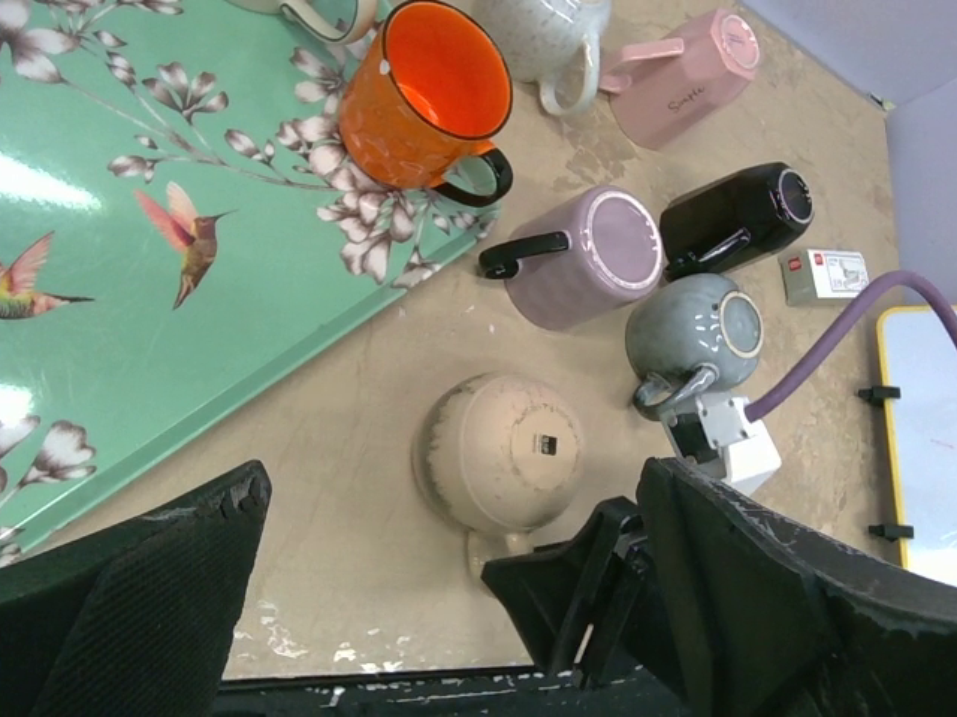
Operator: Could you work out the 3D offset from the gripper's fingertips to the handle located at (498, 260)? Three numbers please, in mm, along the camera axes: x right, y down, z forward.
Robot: [6, -95, 286]
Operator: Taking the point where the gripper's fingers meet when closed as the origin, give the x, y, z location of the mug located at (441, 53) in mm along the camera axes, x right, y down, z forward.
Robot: [-30, -223, 257]
